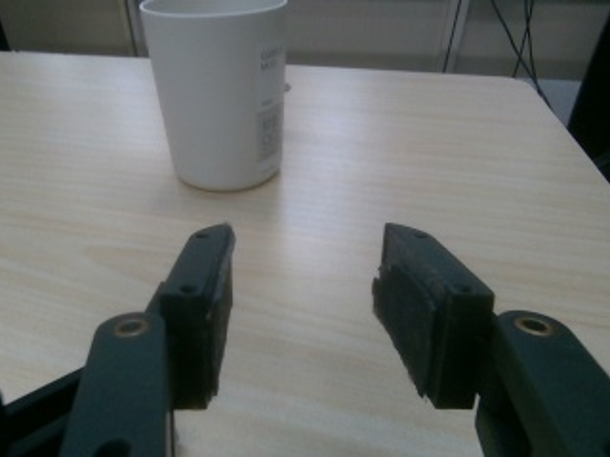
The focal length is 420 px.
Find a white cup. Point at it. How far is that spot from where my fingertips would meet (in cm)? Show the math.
Where the fingertips would meet: at (301, 253), depth ≈ 11.2 cm
White cup: at (214, 39), depth ≈ 19.2 cm
Forward = object depth − fingertip depth = 19.2 − 11.2 = 8.0 cm
Right of the fingertips ≈ -3.4 cm
Down from the fingertips ≈ -9.5 cm
Straight-line distance = √(forward² + right² + down²) = √(8.0² + (-3.4)² + (-9.5)²) = 12.9 cm
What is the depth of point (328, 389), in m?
0.14
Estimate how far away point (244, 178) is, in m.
0.24
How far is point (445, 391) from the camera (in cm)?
7.4
